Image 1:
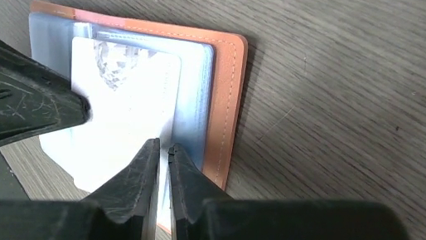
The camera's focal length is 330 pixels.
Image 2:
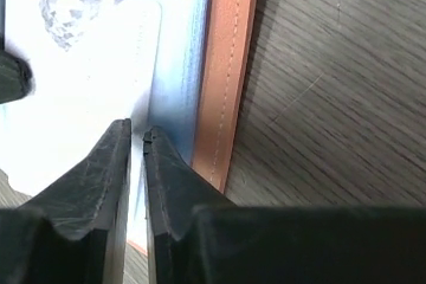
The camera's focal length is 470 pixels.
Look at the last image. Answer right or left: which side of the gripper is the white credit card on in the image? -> left
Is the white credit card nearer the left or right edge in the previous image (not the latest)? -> left
